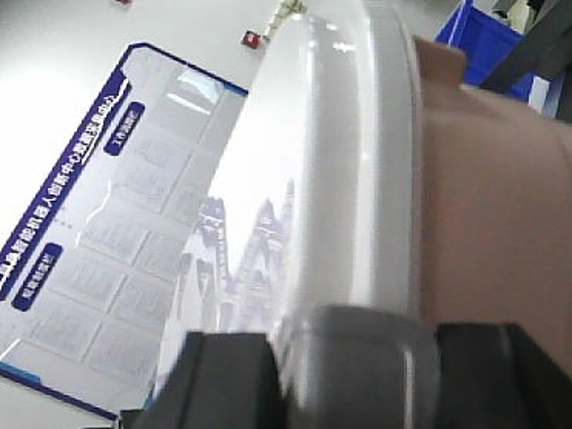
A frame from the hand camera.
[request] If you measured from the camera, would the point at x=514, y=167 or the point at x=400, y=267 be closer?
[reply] The point at x=400, y=267.
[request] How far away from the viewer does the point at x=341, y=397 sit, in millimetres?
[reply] 101 mm.
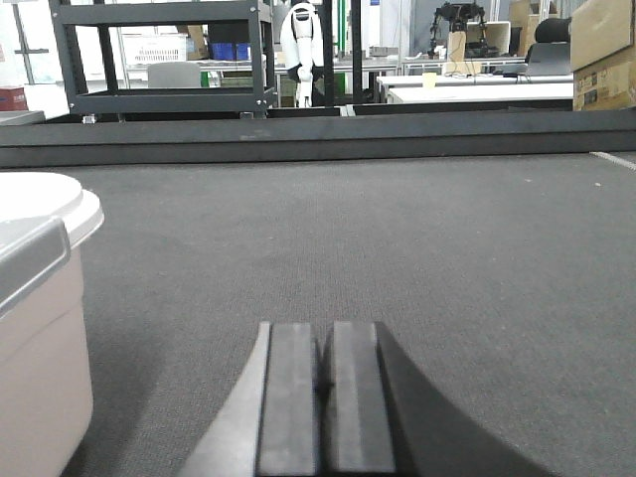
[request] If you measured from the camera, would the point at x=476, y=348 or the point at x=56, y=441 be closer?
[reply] The point at x=56, y=441.
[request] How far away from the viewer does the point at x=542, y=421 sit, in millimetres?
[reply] 305 mm.
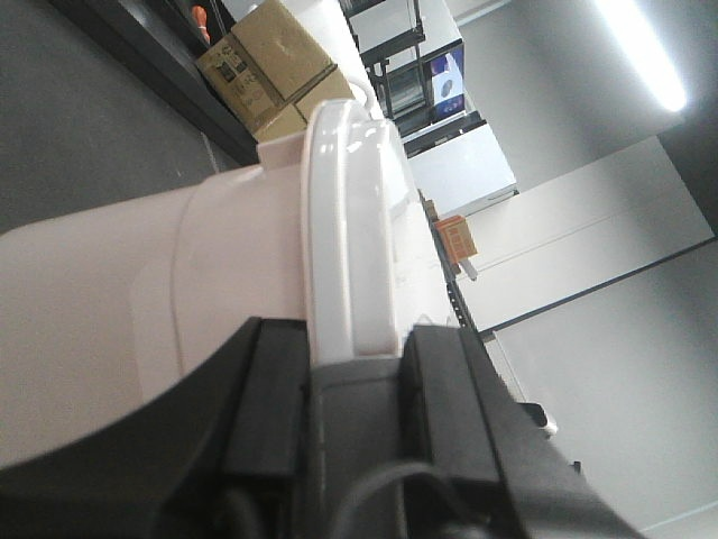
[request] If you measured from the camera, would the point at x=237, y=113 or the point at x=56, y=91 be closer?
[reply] The point at x=56, y=91.
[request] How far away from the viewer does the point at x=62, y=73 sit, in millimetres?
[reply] 770 mm.
